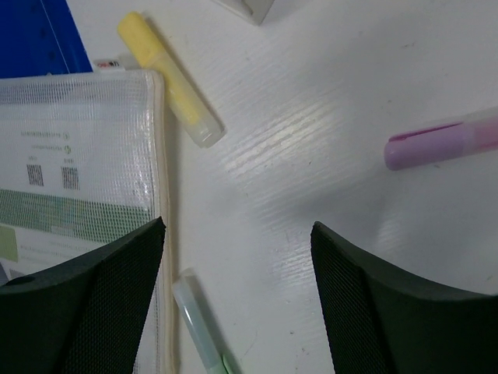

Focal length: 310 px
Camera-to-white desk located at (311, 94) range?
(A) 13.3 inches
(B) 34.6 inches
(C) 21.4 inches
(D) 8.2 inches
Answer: D
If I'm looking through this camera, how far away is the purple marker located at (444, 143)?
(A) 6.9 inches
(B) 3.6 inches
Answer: A
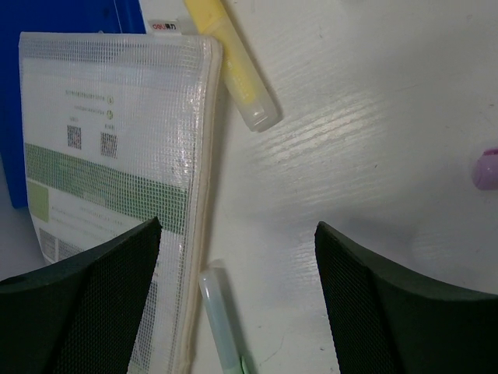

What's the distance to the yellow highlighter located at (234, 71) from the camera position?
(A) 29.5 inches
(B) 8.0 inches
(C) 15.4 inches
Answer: B
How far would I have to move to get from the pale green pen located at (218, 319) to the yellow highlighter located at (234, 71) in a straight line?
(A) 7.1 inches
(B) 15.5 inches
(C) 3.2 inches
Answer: A
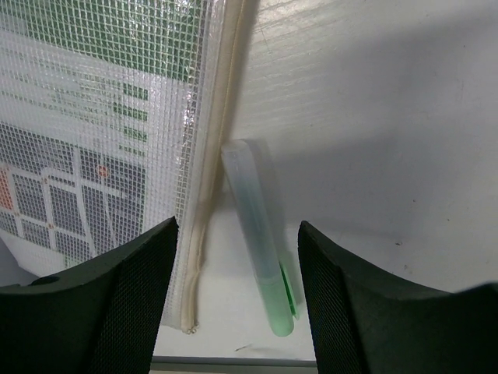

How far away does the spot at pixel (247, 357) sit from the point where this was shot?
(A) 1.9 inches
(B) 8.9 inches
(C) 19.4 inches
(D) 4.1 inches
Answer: B
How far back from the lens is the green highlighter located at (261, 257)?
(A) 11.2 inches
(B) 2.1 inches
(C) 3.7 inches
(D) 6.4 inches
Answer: D
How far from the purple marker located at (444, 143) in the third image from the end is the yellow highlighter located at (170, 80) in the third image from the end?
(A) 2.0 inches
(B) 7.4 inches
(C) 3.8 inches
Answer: B
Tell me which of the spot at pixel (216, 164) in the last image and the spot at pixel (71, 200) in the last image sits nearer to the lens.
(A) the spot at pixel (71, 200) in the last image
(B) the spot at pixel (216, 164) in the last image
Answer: B
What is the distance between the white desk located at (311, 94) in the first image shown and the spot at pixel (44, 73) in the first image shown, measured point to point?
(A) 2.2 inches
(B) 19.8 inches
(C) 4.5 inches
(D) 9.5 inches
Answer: D
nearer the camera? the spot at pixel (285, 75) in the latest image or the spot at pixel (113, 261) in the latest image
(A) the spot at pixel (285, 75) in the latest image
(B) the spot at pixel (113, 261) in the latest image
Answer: B
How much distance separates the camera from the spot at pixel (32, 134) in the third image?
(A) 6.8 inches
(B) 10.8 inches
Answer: A
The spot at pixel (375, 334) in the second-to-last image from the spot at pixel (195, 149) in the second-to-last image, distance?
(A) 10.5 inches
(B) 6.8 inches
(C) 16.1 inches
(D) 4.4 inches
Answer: B
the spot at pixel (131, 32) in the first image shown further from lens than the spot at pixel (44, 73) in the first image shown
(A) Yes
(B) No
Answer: B
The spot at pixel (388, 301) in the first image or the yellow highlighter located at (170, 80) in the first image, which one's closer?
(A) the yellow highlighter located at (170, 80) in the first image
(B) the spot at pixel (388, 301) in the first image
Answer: B
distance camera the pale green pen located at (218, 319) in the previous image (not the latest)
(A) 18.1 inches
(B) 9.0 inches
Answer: B
